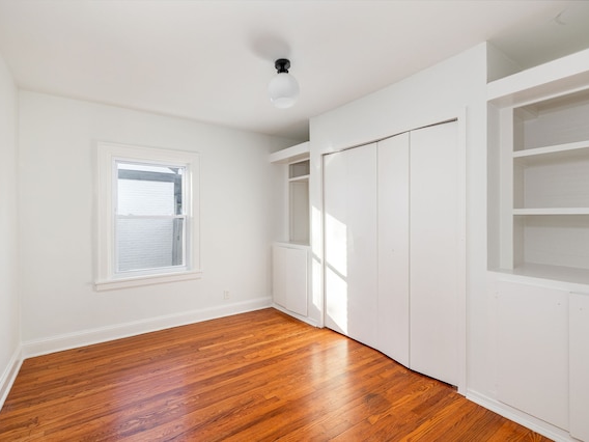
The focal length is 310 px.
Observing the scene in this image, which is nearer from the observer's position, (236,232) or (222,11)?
(222,11)

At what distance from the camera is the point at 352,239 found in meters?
3.26

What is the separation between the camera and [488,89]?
7.04ft

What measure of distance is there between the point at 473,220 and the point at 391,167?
87 cm

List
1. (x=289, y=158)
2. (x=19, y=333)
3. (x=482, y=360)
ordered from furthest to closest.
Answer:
(x=289, y=158) → (x=19, y=333) → (x=482, y=360)

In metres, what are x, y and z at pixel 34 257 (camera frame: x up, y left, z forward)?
(-0.36, 2.56, 2.95)

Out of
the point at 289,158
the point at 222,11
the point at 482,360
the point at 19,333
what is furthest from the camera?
the point at 289,158

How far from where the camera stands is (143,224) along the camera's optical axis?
361 centimetres

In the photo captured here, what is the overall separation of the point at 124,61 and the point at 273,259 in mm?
3011

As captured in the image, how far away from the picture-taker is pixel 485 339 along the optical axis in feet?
7.15

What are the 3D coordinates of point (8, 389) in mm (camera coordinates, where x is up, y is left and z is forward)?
(-1303, 2209, 2312)

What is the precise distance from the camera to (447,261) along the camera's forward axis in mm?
2415

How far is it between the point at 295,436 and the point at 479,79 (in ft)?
8.80

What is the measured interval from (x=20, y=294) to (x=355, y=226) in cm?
335

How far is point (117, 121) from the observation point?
3373mm

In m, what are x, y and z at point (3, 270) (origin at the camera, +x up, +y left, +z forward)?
(-0.39, 2.28, 2.34)

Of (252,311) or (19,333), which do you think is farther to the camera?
(252,311)

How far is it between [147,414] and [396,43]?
122 inches

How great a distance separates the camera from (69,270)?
312 cm

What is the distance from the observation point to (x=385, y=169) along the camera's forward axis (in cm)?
290

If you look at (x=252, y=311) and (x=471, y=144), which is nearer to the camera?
(x=471, y=144)

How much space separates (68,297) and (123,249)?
699 mm

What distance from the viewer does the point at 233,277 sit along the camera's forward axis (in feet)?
13.9
